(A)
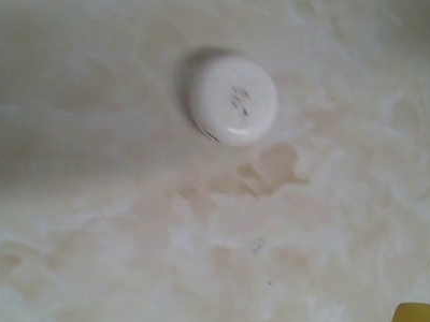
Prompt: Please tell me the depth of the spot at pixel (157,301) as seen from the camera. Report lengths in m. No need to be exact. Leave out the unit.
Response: 0.21

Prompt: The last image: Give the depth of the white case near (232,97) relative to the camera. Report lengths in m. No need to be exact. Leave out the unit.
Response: 0.22

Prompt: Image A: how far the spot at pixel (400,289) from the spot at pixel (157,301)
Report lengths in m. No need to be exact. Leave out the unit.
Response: 0.15

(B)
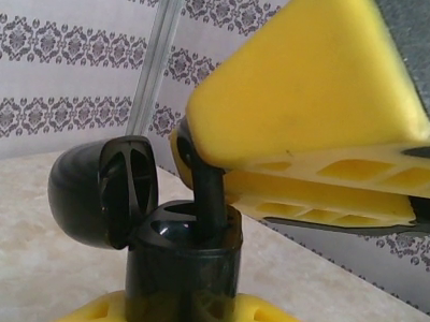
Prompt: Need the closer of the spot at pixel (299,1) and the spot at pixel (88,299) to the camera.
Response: spot at pixel (299,1)

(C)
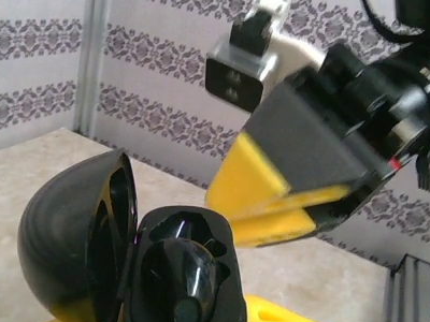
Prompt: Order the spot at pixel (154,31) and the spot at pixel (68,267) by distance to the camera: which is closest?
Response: spot at pixel (68,267)

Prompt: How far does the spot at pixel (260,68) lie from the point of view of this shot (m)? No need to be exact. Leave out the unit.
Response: 0.25

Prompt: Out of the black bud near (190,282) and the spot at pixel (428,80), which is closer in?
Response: black bud near (190,282)

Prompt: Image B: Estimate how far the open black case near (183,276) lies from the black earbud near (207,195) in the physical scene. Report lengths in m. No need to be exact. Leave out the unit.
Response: 0.02

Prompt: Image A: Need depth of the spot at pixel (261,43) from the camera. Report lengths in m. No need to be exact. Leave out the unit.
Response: 0.26

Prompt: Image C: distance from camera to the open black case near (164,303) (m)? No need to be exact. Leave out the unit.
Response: 0.07

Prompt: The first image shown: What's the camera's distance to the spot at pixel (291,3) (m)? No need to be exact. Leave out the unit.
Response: 0.27

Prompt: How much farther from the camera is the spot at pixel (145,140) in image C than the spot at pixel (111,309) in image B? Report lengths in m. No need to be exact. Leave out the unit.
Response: 0.86

